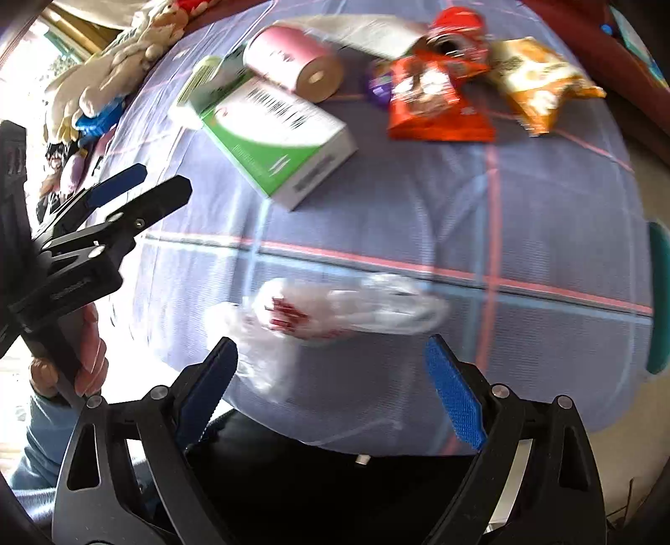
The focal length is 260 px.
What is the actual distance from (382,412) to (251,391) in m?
0.094

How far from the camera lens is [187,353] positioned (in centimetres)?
18.8

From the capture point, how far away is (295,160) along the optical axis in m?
0.156

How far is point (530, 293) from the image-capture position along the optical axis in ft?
0.430

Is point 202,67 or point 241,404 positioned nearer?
point 241,404

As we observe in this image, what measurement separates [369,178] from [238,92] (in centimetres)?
15.3

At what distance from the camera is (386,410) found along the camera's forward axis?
0.143 meters

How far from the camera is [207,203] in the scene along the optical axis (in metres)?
0.210

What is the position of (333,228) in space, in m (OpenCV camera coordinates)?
(0.002, -0.029, 0.174)

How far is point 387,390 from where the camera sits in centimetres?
14.5

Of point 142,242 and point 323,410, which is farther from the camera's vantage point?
point 142,242

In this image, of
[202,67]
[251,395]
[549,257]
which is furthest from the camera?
[202,67]

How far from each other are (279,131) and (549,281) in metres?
0.217

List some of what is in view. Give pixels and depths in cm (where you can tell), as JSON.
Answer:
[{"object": "teal bin", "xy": [658, 298]}, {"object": "crumpled plastic bag", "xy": [335, 310], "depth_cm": 14.4}]

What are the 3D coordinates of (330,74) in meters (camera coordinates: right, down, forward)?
(-0.001, -0.168, 0.173)

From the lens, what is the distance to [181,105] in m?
0.196

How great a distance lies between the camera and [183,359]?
0.189 meters

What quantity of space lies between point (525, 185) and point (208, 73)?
320 millimetres
